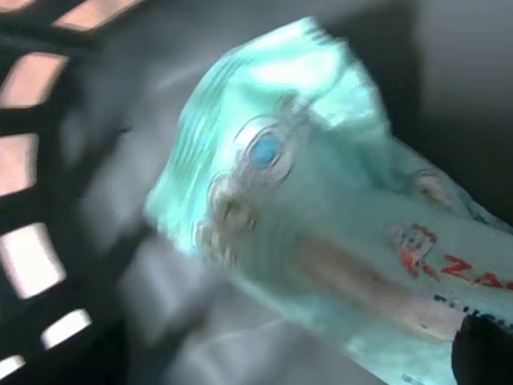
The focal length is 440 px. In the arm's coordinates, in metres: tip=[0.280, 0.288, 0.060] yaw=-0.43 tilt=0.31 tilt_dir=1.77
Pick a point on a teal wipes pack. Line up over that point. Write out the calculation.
Teal wipes pack: at (303, 202)
Going straight down, the gripper lands at: (296, 308)
Gap right in the picture ≈ 0.001 m
Gap up in the picture ≈ 0.026 m
Picture right, in the arm's axes = (cos(yaw), sin(yaw)) = (cos(-0.43), sin(-0.43)) = (0.909, -0.417)
Picture up, in the arm's axes = (-sin(yaw), cos(yaw)) = (0.417, 0.909)
Move = gap right × picture right + gap up × picture up = 0.001 × (0.909, -0.417) + 0.026 × (0.417, 0.909) = (0.012, 0.023) m
New position = tip + move = (0.280, 0.288) + (0.012, 0.023) = (0.292, 0.311) m
Length of the move = √(0.012² + 0.023²) = 0.026 m
Lined up before the move (within 0.02 m)? 0.026 ≥ 0.02, so no
